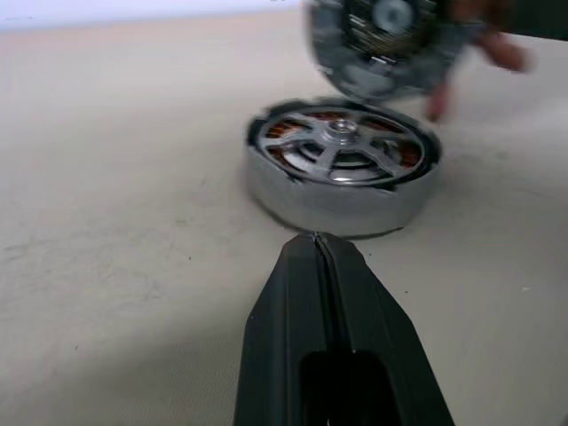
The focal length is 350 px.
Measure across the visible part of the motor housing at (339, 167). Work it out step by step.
True size ≈ 8.8 cm
Edge pixels: (246, 149), (432, 185)
Apparent size = √((432 − 246)² + (185 − 149)²) = 189 px
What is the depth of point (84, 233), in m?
0.158
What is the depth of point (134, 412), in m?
0.097
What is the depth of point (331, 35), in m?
0.153
